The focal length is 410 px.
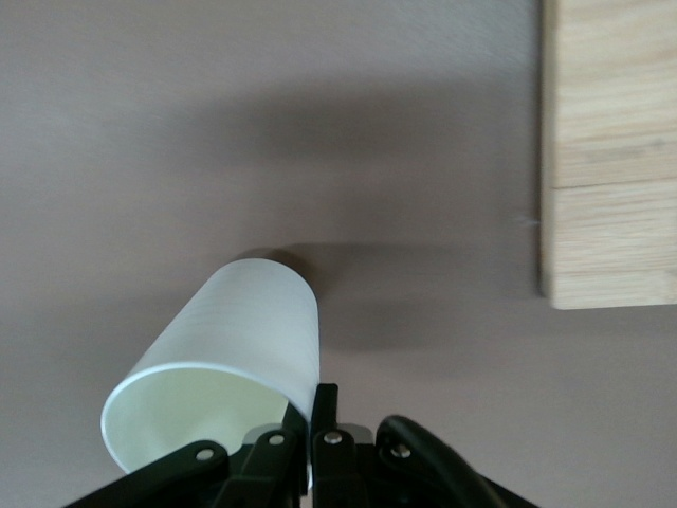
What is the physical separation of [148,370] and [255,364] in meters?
0.03

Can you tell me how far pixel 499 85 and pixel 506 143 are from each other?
0.02m

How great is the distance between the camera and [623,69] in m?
0.14

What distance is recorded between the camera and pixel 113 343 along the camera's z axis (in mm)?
249

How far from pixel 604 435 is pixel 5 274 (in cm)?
35.3

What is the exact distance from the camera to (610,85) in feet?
0.47

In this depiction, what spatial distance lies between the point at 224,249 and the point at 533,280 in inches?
5.97

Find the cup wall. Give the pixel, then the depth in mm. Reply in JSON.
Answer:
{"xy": [227, 360], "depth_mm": 124}

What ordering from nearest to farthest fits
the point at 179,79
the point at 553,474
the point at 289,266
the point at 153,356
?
the point at 153,356
the point at 179,79
the point at 289,266
the point at 553,474

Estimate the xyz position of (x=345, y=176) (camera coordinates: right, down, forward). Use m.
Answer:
(0.002, -0.036, 0.186)

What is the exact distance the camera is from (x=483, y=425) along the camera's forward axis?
0.23 meters

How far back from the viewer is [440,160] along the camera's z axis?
176 mm

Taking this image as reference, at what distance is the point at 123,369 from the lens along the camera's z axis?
0.26 meters

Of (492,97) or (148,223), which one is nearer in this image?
(492,97)

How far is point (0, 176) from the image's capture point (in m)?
0.21

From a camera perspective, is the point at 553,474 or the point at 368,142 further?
the point at 553,474

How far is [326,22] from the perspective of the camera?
163 millimetres

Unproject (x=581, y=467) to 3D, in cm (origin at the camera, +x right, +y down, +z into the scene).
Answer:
(13.5, 11.9, 22.8)
